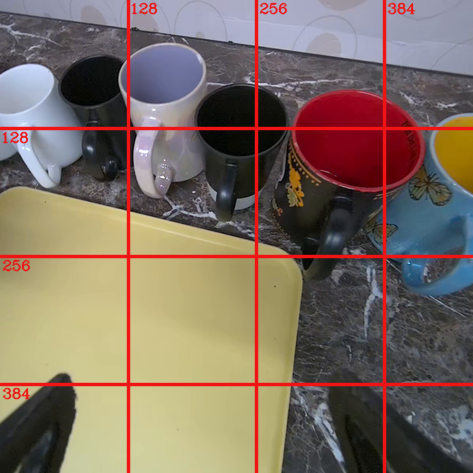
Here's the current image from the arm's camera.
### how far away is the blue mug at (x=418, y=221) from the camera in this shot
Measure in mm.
228

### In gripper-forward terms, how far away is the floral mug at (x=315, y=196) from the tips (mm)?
150

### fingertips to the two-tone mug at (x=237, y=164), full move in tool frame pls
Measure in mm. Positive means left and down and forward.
-34, -34, +174

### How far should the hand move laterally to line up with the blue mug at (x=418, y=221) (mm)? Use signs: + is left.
-189

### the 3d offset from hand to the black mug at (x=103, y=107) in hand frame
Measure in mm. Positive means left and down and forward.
+100, -74, +242

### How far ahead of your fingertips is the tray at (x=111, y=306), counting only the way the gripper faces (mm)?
158

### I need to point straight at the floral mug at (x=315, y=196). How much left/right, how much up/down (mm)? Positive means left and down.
-99, -13

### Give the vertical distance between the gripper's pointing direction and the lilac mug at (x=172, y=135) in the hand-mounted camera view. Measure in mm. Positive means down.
-50

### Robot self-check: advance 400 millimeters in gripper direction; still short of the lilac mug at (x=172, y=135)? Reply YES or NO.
NO

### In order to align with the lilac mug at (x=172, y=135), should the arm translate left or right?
left

